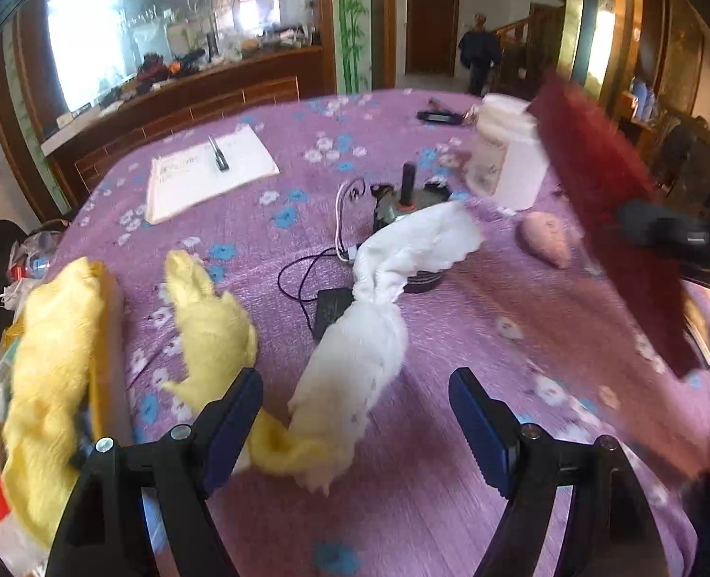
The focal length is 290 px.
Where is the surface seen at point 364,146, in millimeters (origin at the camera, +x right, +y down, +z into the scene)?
(13, -191, 363)

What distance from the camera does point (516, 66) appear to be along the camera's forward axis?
2.251 m

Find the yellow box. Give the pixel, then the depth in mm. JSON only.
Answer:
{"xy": [109, 333], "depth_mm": 161}

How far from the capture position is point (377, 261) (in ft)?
0.538

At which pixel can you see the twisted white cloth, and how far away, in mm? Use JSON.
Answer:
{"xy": [372, 338], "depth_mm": 145}

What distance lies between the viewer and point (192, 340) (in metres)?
0.142

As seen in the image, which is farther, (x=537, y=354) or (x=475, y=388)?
(x=537, y=354)

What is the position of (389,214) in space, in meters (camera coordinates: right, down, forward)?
(0.022, -0.047, 0.182)

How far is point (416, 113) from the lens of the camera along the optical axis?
17.89 inches

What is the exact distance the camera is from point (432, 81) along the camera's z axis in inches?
132.90

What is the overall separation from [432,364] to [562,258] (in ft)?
0.522

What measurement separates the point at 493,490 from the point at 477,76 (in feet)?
11.246

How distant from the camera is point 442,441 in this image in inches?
5.69

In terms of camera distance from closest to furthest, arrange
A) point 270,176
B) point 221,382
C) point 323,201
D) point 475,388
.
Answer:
1. point 475,388
2. point 221,382
3. point 323,201
4. point 270,176

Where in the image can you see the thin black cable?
(300, 278)

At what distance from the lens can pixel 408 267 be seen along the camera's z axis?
0.537ft

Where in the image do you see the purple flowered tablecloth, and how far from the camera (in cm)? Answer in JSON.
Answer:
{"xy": [405, 520], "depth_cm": 11.8}

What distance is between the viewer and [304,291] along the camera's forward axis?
21.4cm

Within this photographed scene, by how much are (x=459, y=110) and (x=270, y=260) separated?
0.478 meters

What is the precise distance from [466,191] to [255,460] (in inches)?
12.20

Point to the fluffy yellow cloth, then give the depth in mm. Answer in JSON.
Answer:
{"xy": [214, 333], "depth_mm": 145}

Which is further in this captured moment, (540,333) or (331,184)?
(331,184)
